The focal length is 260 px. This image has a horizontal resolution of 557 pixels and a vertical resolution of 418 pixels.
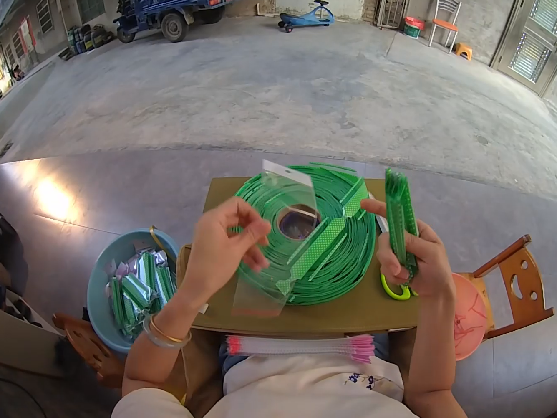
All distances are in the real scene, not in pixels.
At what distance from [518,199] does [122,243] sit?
6.671ft

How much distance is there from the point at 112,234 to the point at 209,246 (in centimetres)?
123.0

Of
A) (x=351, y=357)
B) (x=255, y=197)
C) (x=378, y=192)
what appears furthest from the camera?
(x=378, y=192)

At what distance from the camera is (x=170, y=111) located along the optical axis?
174.0cm

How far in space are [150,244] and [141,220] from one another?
23.81 inches

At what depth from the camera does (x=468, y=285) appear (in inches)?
21.37

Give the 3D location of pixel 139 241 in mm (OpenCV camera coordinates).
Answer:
(-419, 91, 678)

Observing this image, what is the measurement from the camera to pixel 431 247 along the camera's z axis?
23.3 cm

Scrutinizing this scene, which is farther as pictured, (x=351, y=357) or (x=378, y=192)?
(x=378, y=192)

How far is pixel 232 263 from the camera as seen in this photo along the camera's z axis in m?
0.253

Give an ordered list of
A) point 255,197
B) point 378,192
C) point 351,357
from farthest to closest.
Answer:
point 378,192 > point 255,197 > point 351,357

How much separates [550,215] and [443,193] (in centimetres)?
93.2

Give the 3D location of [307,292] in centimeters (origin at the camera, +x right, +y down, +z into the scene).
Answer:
(4.4, 13.4, 39.4)

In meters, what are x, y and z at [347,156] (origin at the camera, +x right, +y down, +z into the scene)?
(0.363, -0.281, 1.313)

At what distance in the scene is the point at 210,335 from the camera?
0.472m

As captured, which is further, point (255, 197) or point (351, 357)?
point (255, 197)

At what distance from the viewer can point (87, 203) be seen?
1340 millimetres

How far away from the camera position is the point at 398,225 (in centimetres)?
22.5

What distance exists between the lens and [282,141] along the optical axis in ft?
4.666

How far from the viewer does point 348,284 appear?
0.406m

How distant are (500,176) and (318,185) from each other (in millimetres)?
1538

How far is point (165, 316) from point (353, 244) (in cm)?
32.7
